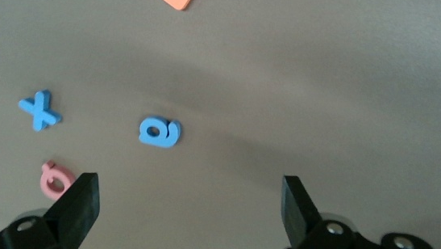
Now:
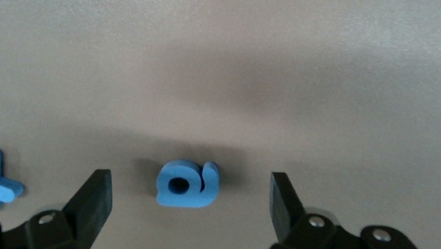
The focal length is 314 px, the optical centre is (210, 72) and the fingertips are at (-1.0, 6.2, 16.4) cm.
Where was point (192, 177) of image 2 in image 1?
[162, 127]
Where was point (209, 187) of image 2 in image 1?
[172, 135]
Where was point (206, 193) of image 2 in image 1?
[170, 139]
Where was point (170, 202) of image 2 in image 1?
[147, 141]
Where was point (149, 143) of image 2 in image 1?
[138, 102]
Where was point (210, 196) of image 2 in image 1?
[173, 141]
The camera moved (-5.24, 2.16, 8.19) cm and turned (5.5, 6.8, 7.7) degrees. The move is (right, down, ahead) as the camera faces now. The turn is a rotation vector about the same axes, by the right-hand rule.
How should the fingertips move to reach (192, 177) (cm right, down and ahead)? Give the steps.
In image 1: (162, 127)
Lens distortion: small
With the camera's turn undone = (162, 127) rotated by (-5.5, -6.8, -7.7) degrees = (132, 169)
Disparity in x = 132 - 192 = -60 px
Pixels from centre = 132 - 210 = -78 px
Depth = (focal length · move right - pixels from centre · move ahead) / disparity = (314 · (-5.24) - (-78) · 8.19) / (-60) = (-1645.36 - (-638.82)) / (-60) = -1006.54 / (-60) = 16.8 cm
Right of the camera = (x - centre x) · depth / focal length = (192 - 210) · 16.8 / 314 = -1.0 cm
Down from the camera = (y - centre y) · depth / focal length = (177 - 72) · 16.8 / 314 = 5.6 cm
Offset = (right, down, depth) - fingertips = (-1.0, 5.6, 16.8) - (-1.0, 6.2, 16.4) = (0.0, -0.6, 0.4) cm
If I closed now, would that point be between the fingertips? yes
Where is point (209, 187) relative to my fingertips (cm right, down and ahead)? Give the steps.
In image 1: (172, 135)
Lens distortion: small
With the camera's turn undone = (172, 135) rotated by (-5.5, -6.8, -7.7) degrees = (143, 176)
Disparity in x = 143 - 209 = -66 px
Pixels from centre = 143 - 210 = -67 px
Depth = (focal length · move right - pixels from centre · move ahead) / disparity = (314 · (-5.24) - (-67) · 8.19) / (-66) = (-1645.36 - (-548.73)) / (-66) = -1096.63 / (-66) = 16.6 cm
Right of the camera = (x - centre x) · depth / focal length = (209 - 210) · 16.6 / 314 = -0.1 cm
Down from the camera = (y - centre y) · depth / focal length = (187 - 72) · 16.6 / 314 = 6.1 cm
Offset = (right, down, depth) - fingertips = (-0.1, 6.1, 16.6) - (-1.0, 6.2, 16.4) = (0.9, -0.1, 0.2) cm
If I closed now, would that point be between the fingertips? yes
